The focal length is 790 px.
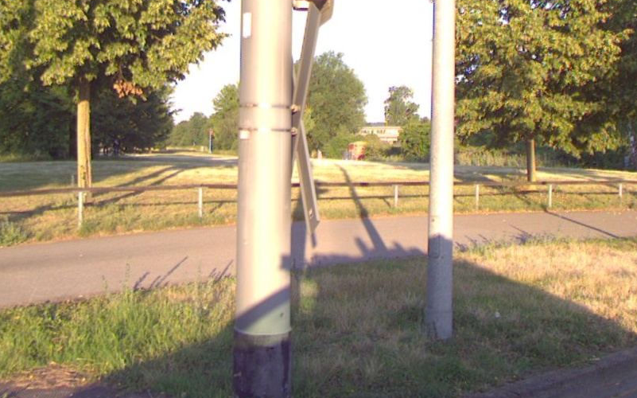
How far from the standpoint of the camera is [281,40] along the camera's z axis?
445 centimetres

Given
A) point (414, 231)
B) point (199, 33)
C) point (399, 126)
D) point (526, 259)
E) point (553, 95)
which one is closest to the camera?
point (526, 259)

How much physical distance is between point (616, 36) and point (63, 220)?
1338 centimetres

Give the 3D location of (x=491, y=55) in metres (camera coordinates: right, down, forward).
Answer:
(4.26, -3.45, 19.99)

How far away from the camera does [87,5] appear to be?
515 inches

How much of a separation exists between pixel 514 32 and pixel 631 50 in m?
2.72

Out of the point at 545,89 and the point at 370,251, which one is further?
the point at 545,89

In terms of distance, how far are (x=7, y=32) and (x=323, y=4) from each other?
1123 centimetres

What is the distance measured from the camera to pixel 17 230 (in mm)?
11626

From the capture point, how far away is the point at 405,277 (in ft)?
28.1

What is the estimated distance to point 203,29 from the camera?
582 inches

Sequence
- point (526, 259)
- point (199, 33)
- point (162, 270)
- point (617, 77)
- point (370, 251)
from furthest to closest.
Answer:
point (617, 77), point (199, 33), point (370, 251), point (526, 259), point (162, 270)

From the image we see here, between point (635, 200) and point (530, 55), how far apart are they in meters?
4.51

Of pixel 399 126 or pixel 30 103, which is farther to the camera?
pixel 399 126

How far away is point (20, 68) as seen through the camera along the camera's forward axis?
1337 centimetres

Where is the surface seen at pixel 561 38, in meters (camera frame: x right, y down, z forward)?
(5.76, -3.72, 19.39)

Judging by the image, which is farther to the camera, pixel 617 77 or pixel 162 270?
pixel 617 77

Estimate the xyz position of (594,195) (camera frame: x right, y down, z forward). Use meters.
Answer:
(7.48, -0.13, 22.50)

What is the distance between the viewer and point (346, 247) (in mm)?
11512

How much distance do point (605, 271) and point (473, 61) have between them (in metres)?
13.9

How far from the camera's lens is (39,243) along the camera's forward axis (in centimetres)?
1123

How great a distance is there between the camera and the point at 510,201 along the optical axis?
19.8m

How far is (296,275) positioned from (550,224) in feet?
26.9
